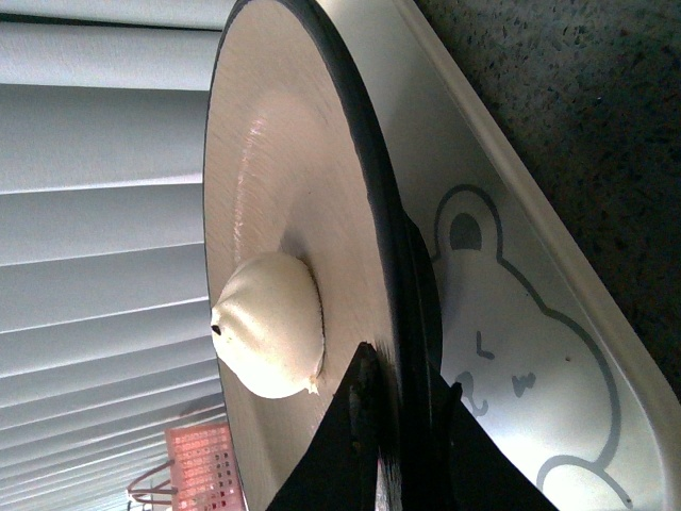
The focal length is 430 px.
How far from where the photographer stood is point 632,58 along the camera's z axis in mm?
87

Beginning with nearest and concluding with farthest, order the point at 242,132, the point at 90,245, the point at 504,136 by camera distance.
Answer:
the point at 504,136 → the point at 242,132 → the point at 90,245

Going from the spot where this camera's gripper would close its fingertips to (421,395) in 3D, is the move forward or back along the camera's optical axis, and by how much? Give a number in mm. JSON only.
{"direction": "back", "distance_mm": 31}

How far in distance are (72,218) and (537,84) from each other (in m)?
0.459

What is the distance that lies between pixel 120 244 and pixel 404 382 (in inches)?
18.65

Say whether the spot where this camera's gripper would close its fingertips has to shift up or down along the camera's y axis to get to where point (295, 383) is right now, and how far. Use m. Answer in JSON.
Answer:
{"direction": "down", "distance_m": 0.022}

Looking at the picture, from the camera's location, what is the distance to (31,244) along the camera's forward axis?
430 mm

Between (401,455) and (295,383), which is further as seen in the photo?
(295,383)

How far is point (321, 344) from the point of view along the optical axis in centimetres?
15.6

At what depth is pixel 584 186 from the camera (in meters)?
0.100

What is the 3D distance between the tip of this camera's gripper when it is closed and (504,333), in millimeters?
48

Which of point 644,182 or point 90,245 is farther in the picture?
point 90,245

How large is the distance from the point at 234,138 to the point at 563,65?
5.66 inches

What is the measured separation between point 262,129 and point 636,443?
0.160 meters

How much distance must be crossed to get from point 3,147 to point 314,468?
0.400 metres

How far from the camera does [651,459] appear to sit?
3.42 inches

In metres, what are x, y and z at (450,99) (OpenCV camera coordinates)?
(0.035, -0.051, 0.133)

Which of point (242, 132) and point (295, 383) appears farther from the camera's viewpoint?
point (242, 132)

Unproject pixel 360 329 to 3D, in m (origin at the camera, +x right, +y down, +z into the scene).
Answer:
(0.006, 0.021, 0.129)

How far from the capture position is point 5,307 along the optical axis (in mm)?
519

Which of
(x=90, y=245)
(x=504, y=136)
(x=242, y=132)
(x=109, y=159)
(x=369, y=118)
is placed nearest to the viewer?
(x=369, y=118)

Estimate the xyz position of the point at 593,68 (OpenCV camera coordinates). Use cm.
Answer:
(5.7, -4.3, 9.5)

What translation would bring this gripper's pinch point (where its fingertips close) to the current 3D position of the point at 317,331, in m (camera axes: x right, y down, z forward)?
(-0.016, 0.003, 0.054)

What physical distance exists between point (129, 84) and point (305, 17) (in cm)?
29.1

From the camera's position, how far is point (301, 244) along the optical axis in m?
0.169

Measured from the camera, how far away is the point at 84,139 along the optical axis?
0.355 metres

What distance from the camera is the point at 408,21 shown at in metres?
0.144
